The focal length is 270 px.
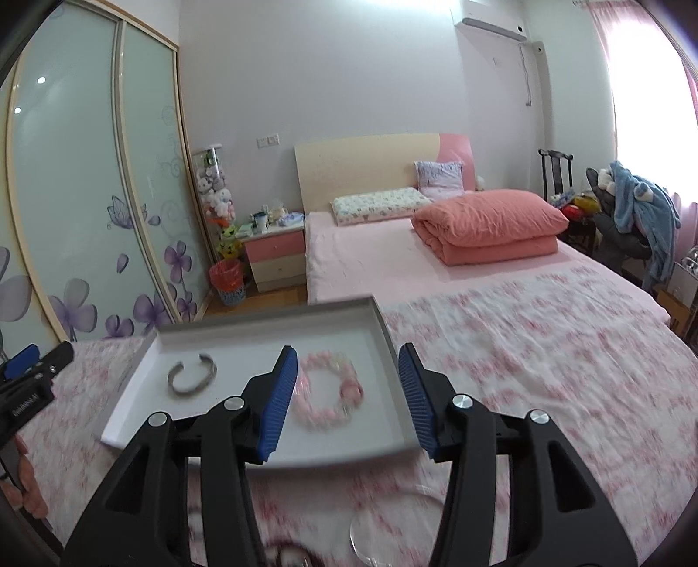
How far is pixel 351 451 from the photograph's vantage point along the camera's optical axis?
18.8 centimetres

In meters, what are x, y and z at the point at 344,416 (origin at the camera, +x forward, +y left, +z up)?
(0.217, 0.003, -0.117)

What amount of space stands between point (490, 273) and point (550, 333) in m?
0.824

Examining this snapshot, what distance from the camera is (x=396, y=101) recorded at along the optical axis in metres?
1.809

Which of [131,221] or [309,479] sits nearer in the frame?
[309,479]

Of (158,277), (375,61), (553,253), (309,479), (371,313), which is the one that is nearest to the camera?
(309,479)

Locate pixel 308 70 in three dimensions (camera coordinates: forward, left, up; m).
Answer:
(1.607, 0.309, 1.661)

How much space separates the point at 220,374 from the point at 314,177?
190.6cm

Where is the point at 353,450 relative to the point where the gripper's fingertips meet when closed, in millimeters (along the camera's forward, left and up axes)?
(58, -3, -99)

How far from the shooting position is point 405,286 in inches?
39.48

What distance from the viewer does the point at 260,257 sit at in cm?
188.6

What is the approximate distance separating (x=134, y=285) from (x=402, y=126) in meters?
2.198

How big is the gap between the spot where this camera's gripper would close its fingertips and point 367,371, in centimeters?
14.8

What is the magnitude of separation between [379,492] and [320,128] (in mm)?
2187

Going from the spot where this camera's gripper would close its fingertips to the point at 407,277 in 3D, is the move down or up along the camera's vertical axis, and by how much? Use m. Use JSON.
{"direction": "up", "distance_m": 0.060}

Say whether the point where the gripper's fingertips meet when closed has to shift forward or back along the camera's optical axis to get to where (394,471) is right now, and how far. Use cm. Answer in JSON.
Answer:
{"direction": "forward", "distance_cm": 3.9}

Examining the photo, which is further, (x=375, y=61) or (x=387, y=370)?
(x=375, y=61)

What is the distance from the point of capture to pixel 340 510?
14.2cm

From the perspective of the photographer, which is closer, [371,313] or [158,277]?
[371,313]

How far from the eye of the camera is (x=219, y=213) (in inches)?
71.55

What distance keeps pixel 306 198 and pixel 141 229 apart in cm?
123.3

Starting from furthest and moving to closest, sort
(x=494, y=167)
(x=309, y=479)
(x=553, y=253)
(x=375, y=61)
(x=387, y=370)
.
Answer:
1. (x=494, y=167)
2. (x=375, y=61)
3. (x=553, y=253)
4. (x=387, y=370)
5. (x=309, y=479)

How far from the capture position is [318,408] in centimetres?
22.8

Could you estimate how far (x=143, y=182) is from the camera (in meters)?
1.174

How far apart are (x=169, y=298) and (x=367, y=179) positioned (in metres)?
1.652

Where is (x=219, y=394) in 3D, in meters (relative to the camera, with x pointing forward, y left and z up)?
(0.251, 0.140, -0.121)

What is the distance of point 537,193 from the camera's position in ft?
7.654
